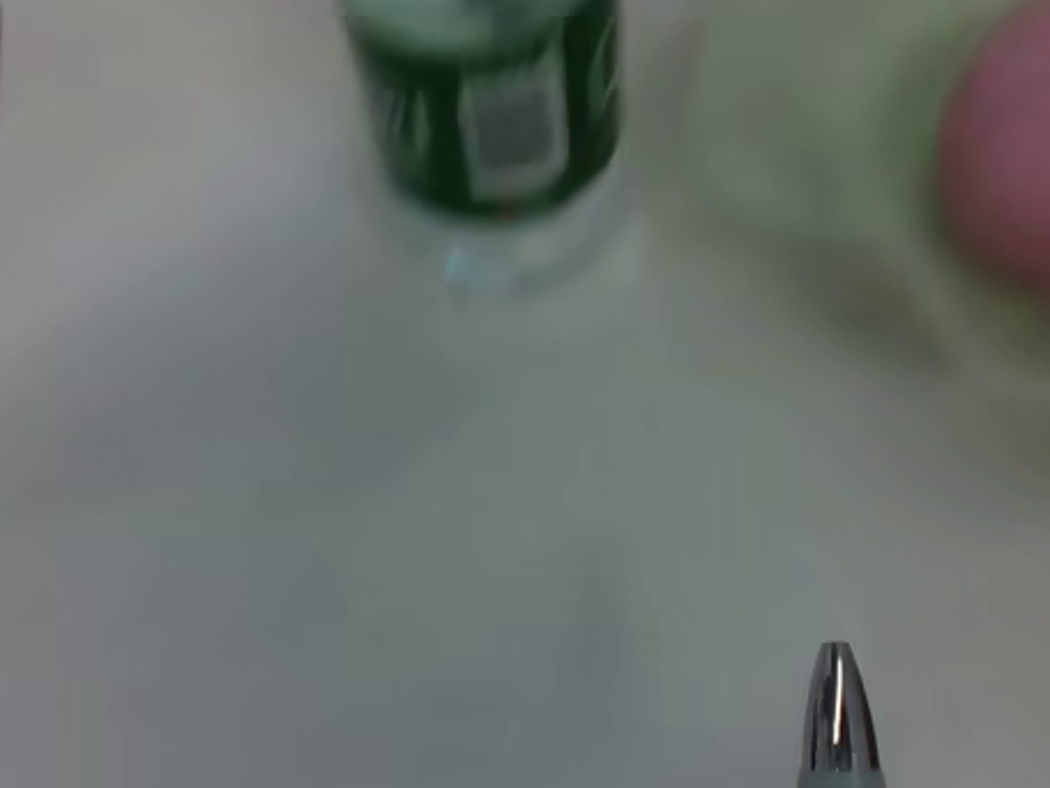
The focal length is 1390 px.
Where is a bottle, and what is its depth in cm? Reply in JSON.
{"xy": [482, 40], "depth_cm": 27.3}
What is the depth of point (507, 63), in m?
0.278
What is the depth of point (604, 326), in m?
0.340
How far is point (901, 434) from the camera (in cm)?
31.9
